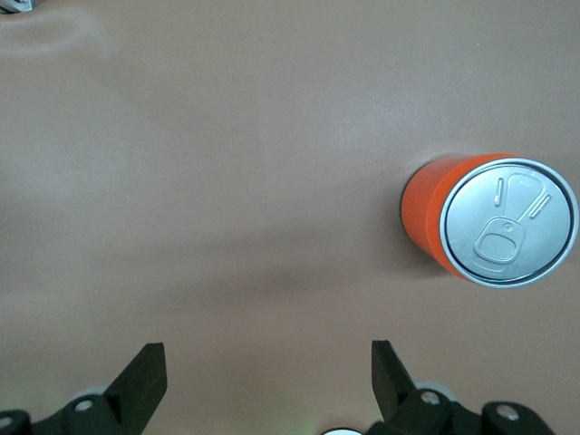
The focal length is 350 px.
[request] Locate an orange can and estimate the distance from the camera (millimeters).
[reply] <489, 222>, 439 millimetres
[request] I need to know: is the spot at pixel <257, 306> over 500 millimetres from the camera? Return a boolean.
[reply] true
